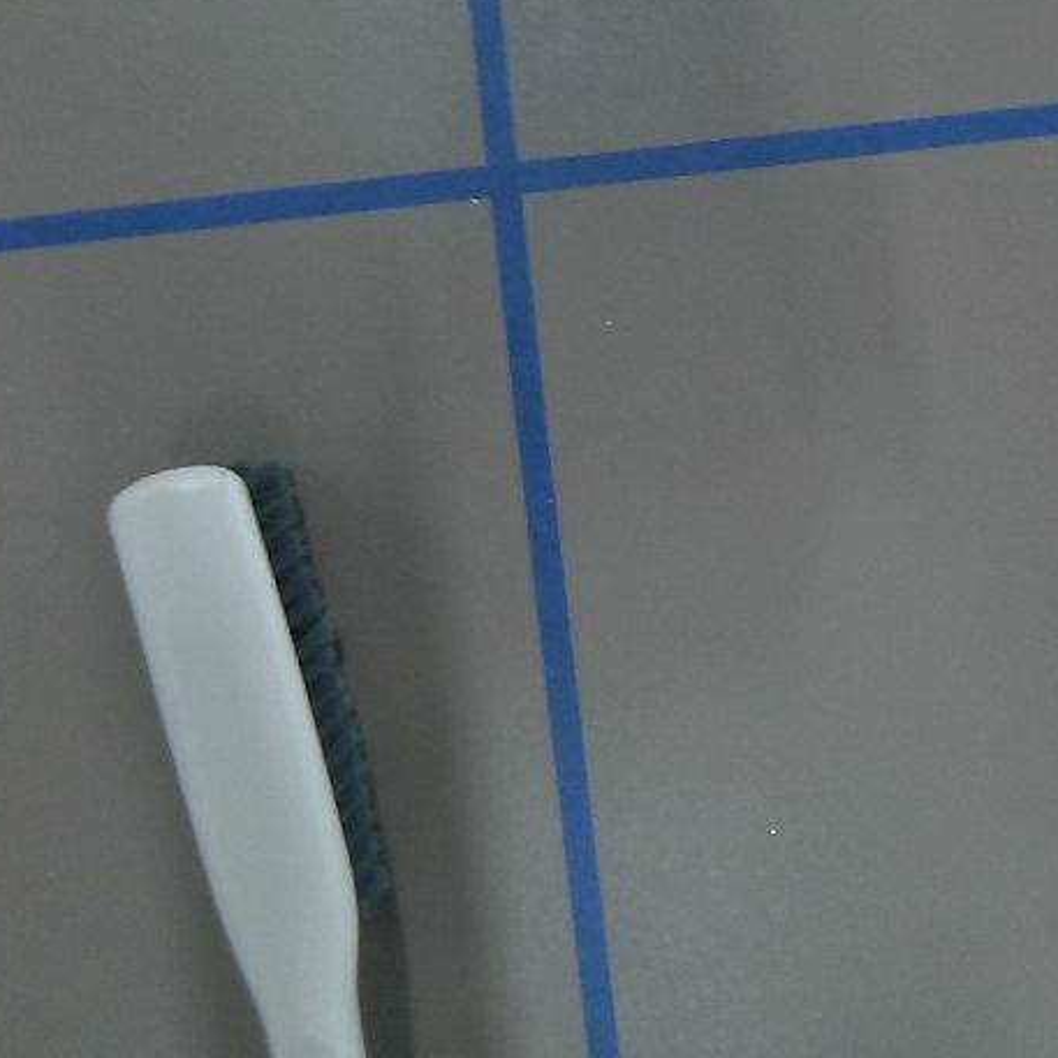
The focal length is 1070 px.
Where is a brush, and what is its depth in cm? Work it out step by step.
Position in the image: (237, 630)
Edge pixels: (181, 786), (363, 737)
Size in pixels = √((363 − 181)² + (786 − 737)²) = 188 px
Physical size ≈ 5.5 cm
Distance from the camera = focal length × physical size / size in pixels = 1070 × 5.5 / 188 = 31.3 cm
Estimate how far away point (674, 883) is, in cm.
34.2
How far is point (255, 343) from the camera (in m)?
0.340
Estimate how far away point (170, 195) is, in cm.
33.9
